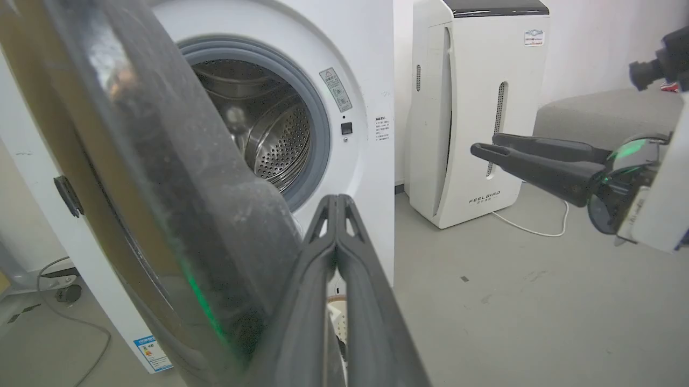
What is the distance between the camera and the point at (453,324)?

about 0.630 m

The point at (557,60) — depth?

about 1.257 m

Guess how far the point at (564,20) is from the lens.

about 1.172 m

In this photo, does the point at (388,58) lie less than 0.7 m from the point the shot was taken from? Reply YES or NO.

YES

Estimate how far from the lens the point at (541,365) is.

about 0.522 m

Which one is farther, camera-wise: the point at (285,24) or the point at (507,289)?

the point at (507,289)

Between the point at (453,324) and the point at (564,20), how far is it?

about 1.480 m

